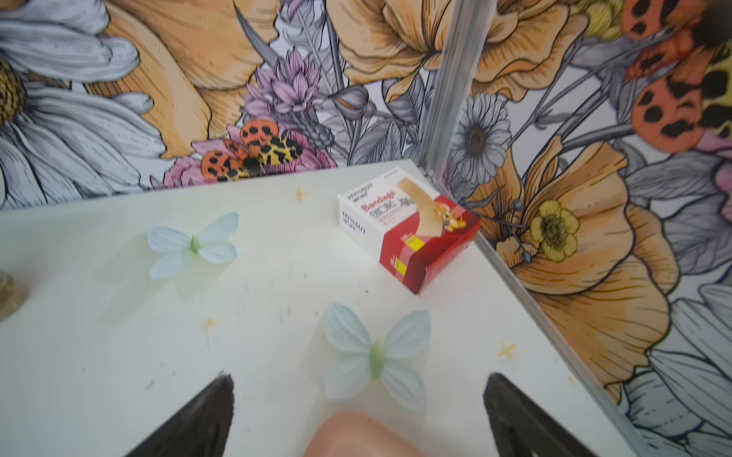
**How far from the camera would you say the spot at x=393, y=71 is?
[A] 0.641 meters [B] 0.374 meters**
[B]

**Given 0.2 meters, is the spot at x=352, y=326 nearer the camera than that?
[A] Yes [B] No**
[B]

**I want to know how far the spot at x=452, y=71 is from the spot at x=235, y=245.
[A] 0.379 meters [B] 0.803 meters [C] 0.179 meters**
[A]

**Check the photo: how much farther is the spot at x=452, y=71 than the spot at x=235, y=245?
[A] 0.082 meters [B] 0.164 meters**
[A]

